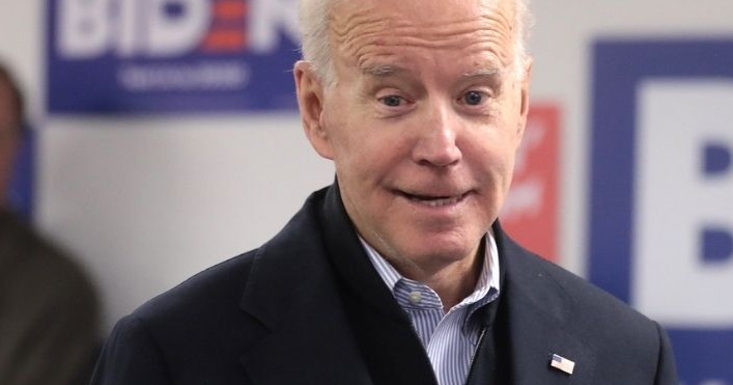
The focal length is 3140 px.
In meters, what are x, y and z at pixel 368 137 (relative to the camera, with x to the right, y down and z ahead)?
(0.00, -0.05, 2.90)

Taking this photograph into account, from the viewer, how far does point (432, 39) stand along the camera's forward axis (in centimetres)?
284

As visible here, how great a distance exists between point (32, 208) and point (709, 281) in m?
1.78

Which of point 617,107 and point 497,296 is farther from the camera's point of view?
point 617,107

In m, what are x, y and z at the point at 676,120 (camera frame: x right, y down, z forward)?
(0.63, -0.15, 6.44)

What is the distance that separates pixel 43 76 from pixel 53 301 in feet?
2.57

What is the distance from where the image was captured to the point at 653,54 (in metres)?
6.48

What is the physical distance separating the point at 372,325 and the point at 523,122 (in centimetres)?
27

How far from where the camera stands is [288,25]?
275 inches

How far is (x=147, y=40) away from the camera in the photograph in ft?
23.5

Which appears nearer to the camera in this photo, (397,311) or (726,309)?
(397,311)

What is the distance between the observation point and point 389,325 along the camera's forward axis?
2.95m

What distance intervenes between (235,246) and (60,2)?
0.74m

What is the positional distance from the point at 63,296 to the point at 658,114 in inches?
53.0

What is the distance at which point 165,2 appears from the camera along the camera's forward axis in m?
7.14

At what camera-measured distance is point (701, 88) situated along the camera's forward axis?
253 inches

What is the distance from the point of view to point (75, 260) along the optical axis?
275 inches

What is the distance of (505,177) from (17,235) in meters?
4.13

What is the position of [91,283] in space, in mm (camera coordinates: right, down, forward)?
(-608, 202, 6937)

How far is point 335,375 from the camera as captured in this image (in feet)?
9.52
